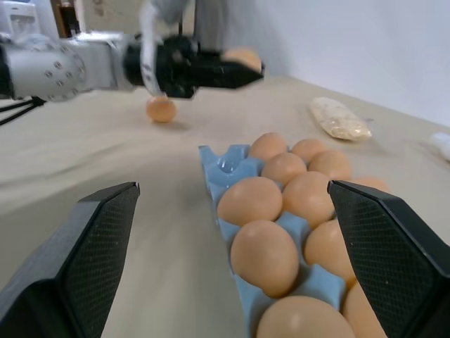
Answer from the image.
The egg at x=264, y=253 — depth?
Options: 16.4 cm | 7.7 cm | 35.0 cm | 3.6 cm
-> 16.4 cm
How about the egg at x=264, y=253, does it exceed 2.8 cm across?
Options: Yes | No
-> Yes
